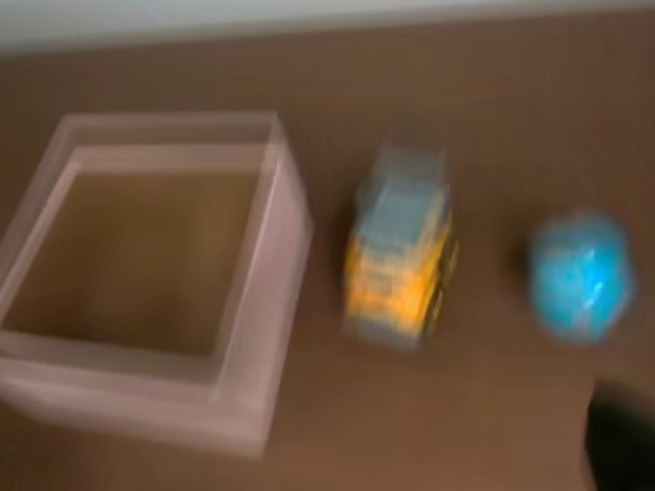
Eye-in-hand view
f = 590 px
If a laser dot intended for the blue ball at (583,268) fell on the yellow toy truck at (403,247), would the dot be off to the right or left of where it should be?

left

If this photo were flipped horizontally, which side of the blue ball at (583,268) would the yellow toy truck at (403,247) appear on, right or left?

right

